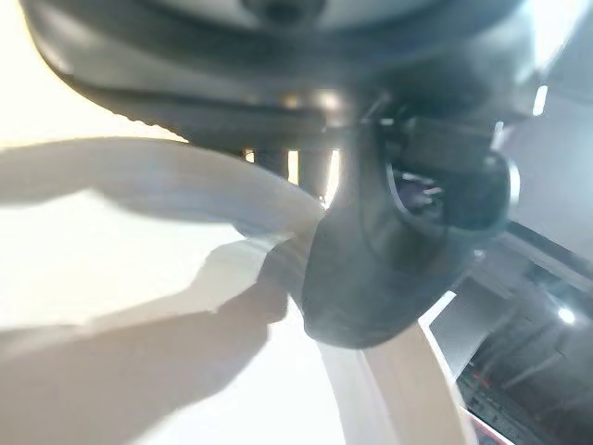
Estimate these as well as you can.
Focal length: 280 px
Input: What distance is point 334,37 from the camera at, in cm?
Output: 7.3 centimetres
Input: I want to know how far point 206,170 is from the camera. Measure in cm.
Output: 11.4 centimetres
Input: In terms of depth, which comes first from the camera: point 424,211 or point 255,316?
Output: point 424,211
Input: What's the spatial distance between point 185,138 and point 334,37, in cm?
Output: 6.2 centimetres
Input: Determine whether point 177,324 is located at a distance greater than 5 centimetres from the camera.
Output: yes
Input: Estimate depth: point 185,138. Measure in cm.
Output: 10.3 centimetres
Input: I want to know how far point 236,20 is from the camera. Measure in cm.
Output: 6.6 centimetres
